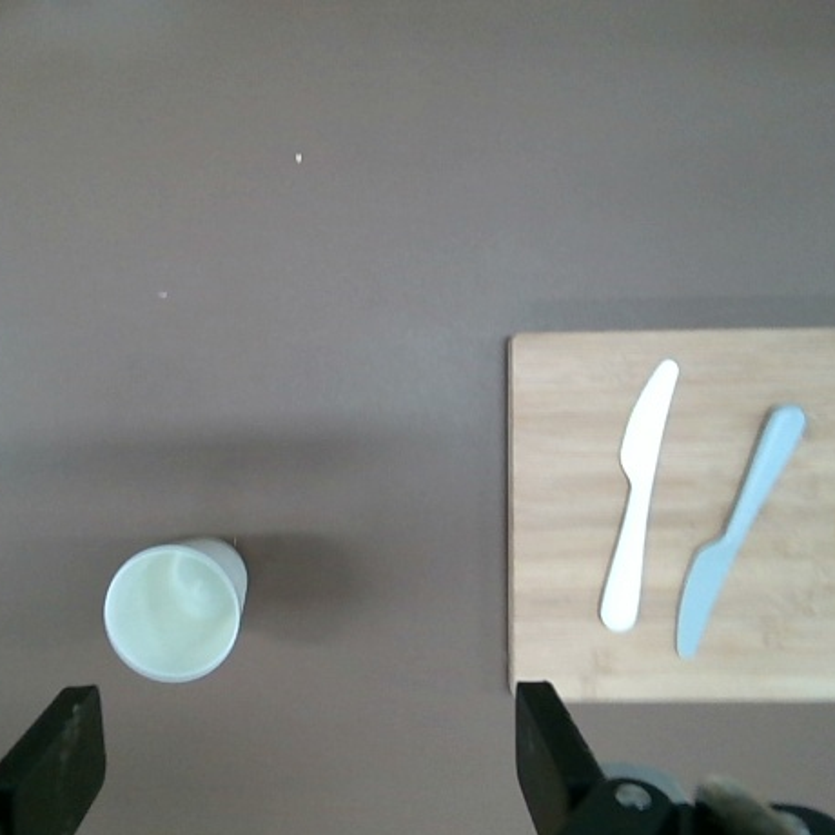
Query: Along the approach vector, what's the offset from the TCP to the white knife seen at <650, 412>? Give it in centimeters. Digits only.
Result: 28.4
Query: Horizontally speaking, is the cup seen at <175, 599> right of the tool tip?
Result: No.
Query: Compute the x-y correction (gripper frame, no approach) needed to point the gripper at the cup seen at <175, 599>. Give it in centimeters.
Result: left: 9.4; down: 6.7
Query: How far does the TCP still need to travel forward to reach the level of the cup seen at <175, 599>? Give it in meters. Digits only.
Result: 0.252
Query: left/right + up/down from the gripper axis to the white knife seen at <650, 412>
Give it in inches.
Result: right: 7.9; up: 1.7
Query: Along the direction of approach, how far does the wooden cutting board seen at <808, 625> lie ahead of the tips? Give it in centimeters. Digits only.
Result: 27.0
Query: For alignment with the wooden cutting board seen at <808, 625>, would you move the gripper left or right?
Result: right
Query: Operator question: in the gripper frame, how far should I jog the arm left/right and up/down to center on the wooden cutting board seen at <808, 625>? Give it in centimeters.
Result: right: 30.4; down: 9.2
